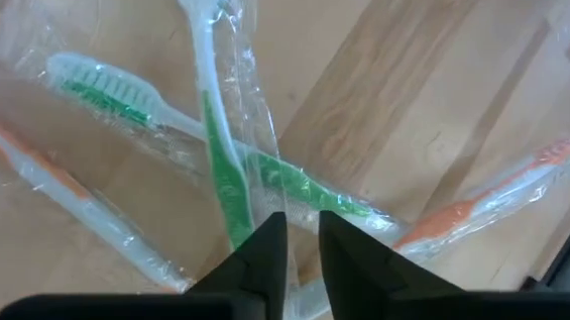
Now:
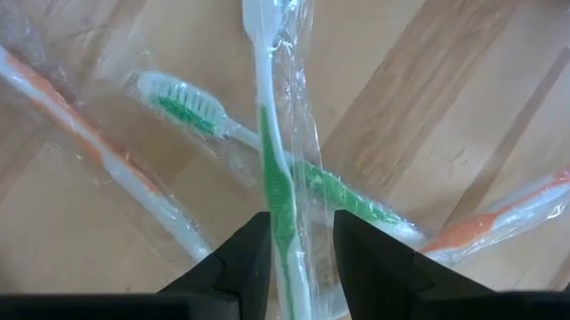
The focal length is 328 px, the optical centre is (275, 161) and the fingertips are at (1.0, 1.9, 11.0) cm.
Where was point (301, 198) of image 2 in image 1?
[257, 195]
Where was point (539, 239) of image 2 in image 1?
[520, 224]
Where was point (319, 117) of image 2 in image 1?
[275, 102]
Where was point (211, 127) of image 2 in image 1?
[141, 116]
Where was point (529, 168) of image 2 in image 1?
[508, 149]
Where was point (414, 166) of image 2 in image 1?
[386, 152]
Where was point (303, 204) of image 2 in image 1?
[259, 201]
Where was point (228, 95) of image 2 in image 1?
[163, 79]
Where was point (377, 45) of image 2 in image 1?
[339, 19]
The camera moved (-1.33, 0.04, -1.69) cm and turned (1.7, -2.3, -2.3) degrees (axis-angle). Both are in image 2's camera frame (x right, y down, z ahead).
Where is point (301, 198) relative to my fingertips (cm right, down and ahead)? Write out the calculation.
In image 1: (257, 195)
Lens distortion: small
Without the rotation = (257, 195) rotated by (-1.7, 2.3, 2.3) degrees = (269, 204)
Parallax in x = 269 - 301 = -32 px
Pixels from centre = 269 - 275 = -6 px
Depth = (focal length * move right - pixels from centre * move ahead) / parallax = (328 * (-1.33) - (-6) * (-1.69)) / (-32) = (-436.24 - 10.14) / (-32) = -446.38 / (-32) = 13.9 cm
Right of the camera = (x - centre x) * depth / focal length = (301 - 275) * 13.9 / 328 = 1.1 cm
Down from the camera = (y - centre y) * depth / focal length = (198 - 161) * 13.9 / 328 = 1.6 cm
Offset = (right, down, depth) - fingertips = (1.1, 1.6, 13.9) - (1.0, 1.9, 11.0) = (0.1, -0.3, 2.9) cm
Between the fingers? no
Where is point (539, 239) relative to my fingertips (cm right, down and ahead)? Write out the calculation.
In image 1: (520, 224)
Lens distortion: small
Without the rotation = (520, 224) rotated by (-1.7, 2.3, 2.3) degrees = (540, 247)
Parallax in y = 247 - 239 = 8 px, too small to triangulate
Depth ≈ 21.9 cm
Right of the camera ≈ 17.9 cm
Down from the camera ≈ 5.3 cm
Offset = (right, down, depth) - fingertips = (17.9, 5.3, 21.9) - (1.0, 1.9, 11.0) = (16.9, 3.4, 10.9) cm
Between the fingers? no
